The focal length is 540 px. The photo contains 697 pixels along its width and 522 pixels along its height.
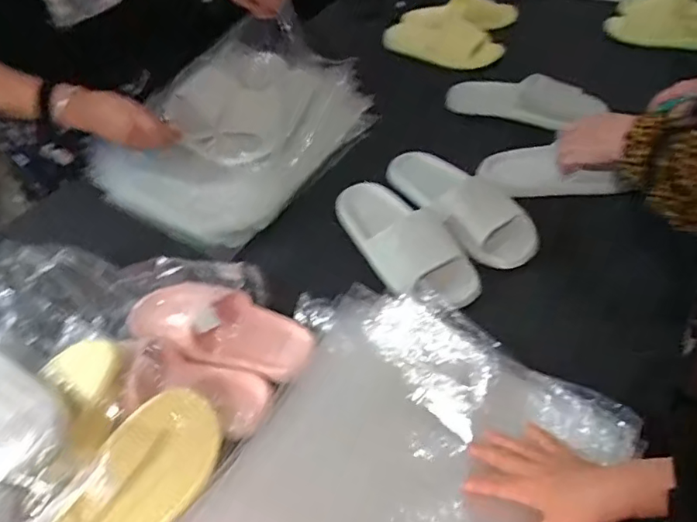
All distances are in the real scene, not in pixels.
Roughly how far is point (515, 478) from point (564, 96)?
763mm

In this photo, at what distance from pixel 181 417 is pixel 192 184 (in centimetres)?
43.8

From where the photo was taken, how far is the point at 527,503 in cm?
49.9

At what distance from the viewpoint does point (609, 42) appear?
111.9cm

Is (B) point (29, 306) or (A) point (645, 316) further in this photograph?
(A) point (645, 316)

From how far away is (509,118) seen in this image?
1029 millimetres

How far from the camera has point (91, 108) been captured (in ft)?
2.733

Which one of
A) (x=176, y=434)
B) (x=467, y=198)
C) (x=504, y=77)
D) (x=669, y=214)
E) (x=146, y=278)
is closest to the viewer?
(x=176, y=434)

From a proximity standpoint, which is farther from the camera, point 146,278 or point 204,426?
point 146,278

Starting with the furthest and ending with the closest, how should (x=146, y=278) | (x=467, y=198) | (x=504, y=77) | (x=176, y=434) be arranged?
(x=504, y=77) → (x=467, y=198) → (x=146, y=278) → (x=176, y=434)

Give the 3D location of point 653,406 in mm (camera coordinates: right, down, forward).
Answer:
(519, 249, 905)

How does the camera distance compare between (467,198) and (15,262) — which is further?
(467,198)

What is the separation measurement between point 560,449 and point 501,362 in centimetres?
10.8

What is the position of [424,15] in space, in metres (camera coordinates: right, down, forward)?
(0.195, -0.631, 1.373)

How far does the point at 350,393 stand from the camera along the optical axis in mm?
610

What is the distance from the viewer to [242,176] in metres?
0.853

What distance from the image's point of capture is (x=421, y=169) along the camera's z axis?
2.826 feet

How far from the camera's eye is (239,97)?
99.7 cm

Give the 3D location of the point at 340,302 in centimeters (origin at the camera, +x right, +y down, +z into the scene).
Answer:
(-0.9, 5.1, 66.1)

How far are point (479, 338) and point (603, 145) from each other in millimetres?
349

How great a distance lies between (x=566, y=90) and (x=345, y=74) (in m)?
0.425

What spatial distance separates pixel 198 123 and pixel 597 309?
764mm

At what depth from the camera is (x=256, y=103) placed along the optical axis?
100.3cm
